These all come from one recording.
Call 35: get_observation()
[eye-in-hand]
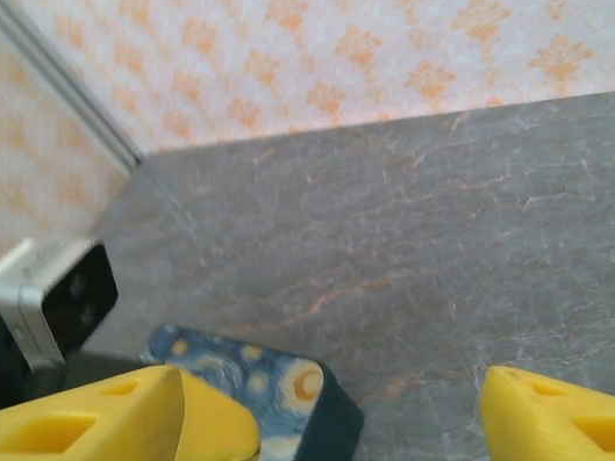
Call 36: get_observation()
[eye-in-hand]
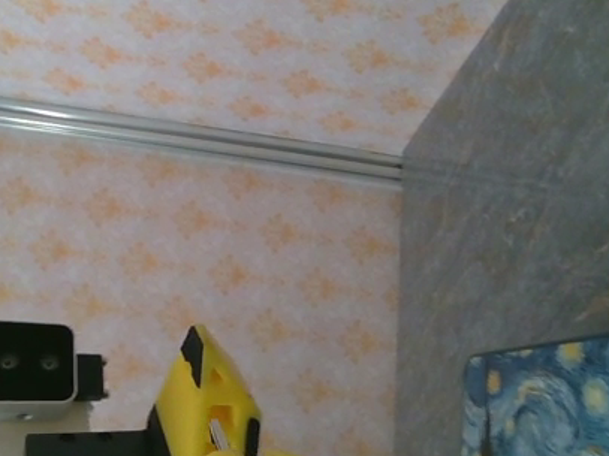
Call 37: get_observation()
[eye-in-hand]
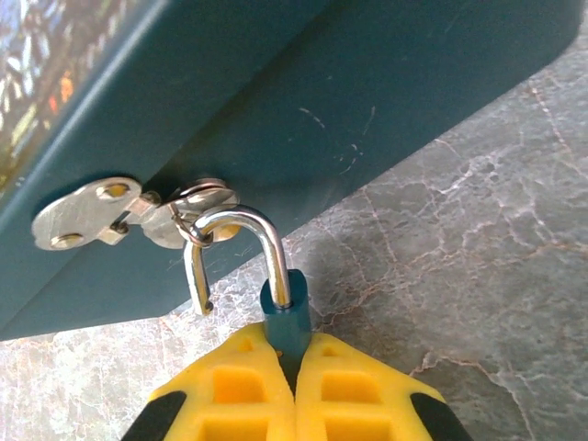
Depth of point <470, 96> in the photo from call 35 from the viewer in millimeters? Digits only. 527
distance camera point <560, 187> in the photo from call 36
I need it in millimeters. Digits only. 427
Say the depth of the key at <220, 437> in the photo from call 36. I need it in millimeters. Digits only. 197
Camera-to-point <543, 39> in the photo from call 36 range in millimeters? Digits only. 484
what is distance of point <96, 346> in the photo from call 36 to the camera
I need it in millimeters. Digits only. 732
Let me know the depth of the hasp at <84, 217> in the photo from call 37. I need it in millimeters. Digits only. 60
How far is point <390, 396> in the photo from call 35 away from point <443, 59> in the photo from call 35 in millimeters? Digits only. 372
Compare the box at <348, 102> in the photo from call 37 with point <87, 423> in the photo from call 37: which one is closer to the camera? box at <348, 102> in the photo from call 37
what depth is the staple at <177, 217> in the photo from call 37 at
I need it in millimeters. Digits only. 73
